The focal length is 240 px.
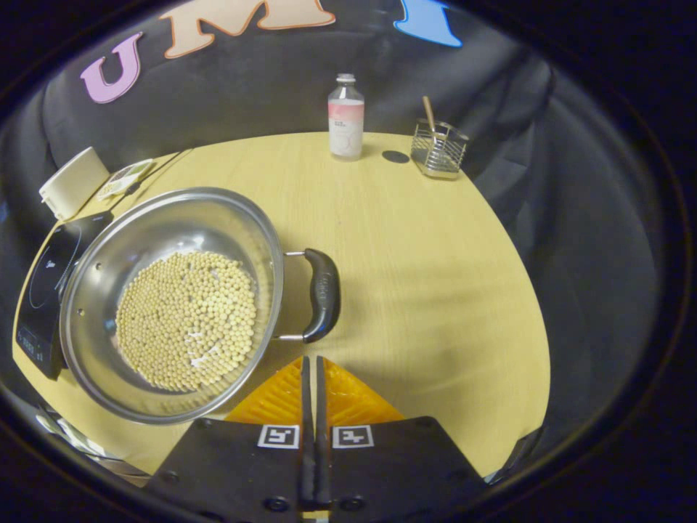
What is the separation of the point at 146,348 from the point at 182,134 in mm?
570

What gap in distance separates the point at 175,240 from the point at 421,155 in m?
0.431

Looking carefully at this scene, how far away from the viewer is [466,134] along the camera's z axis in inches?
19.38

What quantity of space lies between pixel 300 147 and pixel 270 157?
0.070 m

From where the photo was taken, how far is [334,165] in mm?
395

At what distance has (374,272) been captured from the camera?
261mm

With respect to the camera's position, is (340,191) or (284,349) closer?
(284,349)

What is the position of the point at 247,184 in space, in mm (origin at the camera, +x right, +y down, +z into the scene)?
(-165, -148, 348)

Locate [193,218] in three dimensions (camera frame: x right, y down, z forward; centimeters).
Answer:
(-18.1, -6.1, 23.0)

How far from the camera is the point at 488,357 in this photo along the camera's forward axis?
206mm

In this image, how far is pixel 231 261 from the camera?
23.9 cm

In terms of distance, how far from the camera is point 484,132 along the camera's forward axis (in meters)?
0.478

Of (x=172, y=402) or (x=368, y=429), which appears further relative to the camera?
(x=172, y=402)

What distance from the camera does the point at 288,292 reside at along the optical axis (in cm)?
23.6

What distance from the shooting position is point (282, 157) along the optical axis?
408mm

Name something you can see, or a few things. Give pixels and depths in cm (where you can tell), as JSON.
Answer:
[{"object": "bottle", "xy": [346, 120], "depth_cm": 32.9}, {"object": "small dark cap", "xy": [395, 156], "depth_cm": 43.2}, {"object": "wooden table", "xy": [428, 276], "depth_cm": 26.3}, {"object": "wire holder", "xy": [438, 149]}, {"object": "steel pot", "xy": [173, 304], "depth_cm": 20.3}, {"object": "black induction cooktop", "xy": [46, 290]}]

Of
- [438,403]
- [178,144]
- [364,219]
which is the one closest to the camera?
[438,403]

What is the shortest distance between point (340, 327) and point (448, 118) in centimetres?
60.2
